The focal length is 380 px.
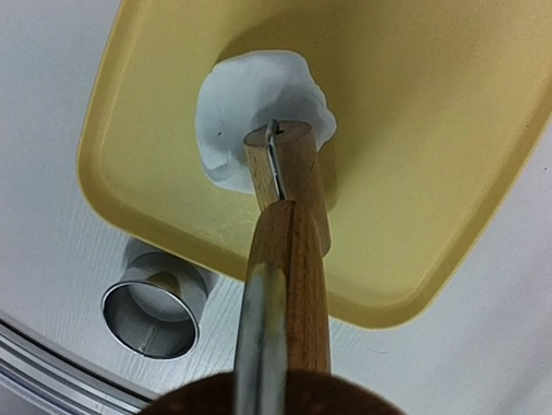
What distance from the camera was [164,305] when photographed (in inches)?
9.27

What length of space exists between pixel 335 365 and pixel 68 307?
20.5 centimetres

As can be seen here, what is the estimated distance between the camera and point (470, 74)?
0.166 metres

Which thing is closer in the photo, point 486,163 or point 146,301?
point 486,163

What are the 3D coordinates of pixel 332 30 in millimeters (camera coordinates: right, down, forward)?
(27, -84, 164)

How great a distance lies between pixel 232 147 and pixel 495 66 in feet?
0.462

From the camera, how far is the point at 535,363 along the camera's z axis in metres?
0.248

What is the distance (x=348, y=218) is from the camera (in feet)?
0.665

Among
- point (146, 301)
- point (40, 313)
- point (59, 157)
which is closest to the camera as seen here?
point (59, 157)

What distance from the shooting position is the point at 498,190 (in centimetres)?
18.7

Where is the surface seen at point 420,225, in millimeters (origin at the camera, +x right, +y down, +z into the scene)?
(81, 10, 201)

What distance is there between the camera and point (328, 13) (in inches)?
6.33

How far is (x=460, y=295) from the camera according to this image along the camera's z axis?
0.728ft

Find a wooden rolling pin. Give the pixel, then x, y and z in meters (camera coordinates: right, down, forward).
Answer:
(288, 222), at (0.004, 0.005, 0.115)

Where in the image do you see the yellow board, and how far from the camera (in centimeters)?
(460,80), 16.8 centimeters

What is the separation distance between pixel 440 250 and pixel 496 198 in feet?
0.150

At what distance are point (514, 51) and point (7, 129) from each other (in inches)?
11.83

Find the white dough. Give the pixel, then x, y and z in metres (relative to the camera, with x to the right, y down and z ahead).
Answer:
[253,102], at (-0.010, -0.046, 0.160)

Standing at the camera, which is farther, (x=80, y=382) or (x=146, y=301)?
(x=80, y=382)

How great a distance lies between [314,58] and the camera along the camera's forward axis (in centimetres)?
17.0
